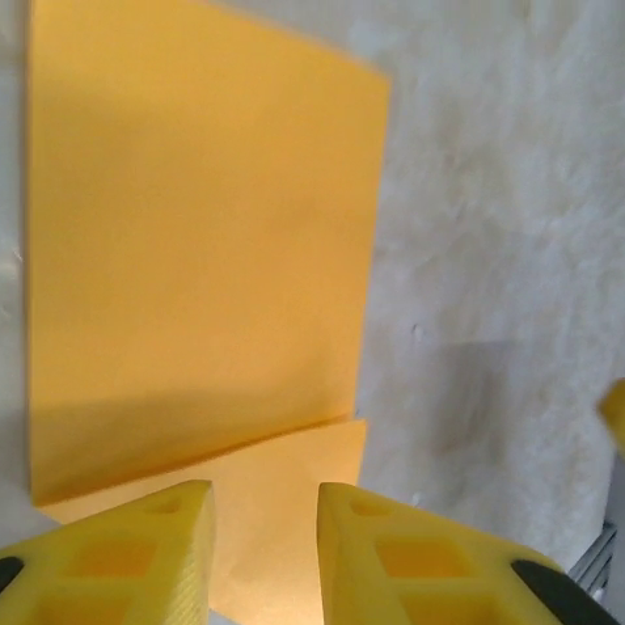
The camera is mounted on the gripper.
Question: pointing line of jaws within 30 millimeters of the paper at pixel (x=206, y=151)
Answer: No

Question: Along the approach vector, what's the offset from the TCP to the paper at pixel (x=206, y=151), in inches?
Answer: 2.1

